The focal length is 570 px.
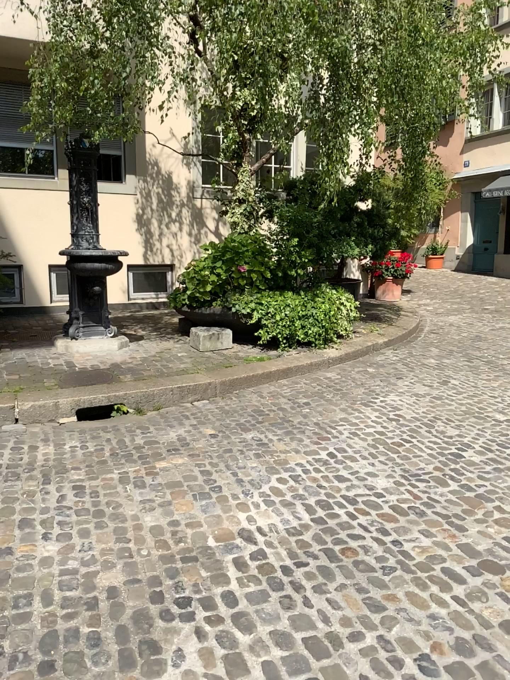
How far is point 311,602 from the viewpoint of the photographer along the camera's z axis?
213 cm

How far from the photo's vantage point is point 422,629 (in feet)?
6.57

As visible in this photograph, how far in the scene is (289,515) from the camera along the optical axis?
277 cm

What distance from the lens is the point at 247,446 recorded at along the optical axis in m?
3.65

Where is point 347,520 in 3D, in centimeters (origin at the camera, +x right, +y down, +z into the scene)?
(44, 88, 273)

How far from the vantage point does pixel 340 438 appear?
3830 mm

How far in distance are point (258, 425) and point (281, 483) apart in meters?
1.00

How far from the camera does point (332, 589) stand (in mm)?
2207

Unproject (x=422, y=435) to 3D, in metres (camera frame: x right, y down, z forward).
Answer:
(1.15, 0.67, 3.91)

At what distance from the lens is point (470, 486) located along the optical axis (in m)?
3.13

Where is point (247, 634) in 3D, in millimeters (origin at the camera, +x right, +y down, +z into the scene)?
(-31, 1024, 1958)

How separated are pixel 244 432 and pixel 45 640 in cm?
214

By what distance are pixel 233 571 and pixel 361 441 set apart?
169 centimetres

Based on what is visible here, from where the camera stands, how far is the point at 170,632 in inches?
77.0

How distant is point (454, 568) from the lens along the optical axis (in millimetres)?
2363
